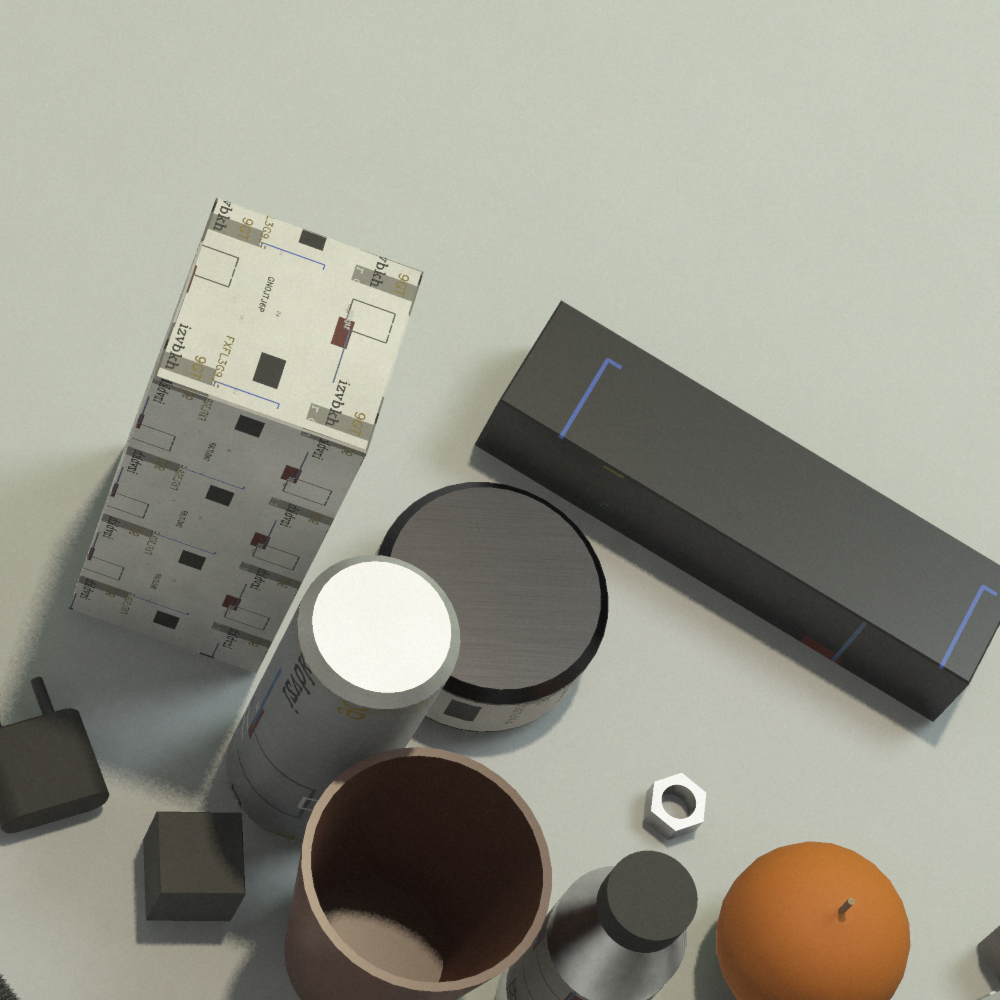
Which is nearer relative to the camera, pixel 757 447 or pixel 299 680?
pixel 299 680

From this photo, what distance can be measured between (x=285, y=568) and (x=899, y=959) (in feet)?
0.817

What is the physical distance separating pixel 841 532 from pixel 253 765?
0.239m

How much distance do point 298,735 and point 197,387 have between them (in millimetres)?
133

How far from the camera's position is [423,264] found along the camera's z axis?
141.2cm

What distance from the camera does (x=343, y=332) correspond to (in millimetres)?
1180

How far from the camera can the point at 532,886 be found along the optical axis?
122.9 centimetres

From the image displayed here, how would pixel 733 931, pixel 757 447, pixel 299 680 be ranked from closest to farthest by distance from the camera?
pixel 299 680
pixel 733 931
pixel 757 447

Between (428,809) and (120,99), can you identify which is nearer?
(428,809)

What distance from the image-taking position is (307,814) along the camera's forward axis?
127.6cm

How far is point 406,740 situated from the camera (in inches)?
48.67

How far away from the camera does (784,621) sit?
1.378 meters

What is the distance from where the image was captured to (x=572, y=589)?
1.332m

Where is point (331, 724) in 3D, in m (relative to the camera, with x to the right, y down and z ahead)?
(-0.054, 0.072, 1.207)

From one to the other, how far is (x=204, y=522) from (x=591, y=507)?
19.5 centimetres

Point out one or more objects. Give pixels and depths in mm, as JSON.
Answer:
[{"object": "nut", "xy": [685, 793], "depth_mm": 1342}]

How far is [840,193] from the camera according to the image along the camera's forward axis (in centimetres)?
147.2

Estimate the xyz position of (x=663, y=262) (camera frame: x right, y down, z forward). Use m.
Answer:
(0.062, -0.090, 1.439)
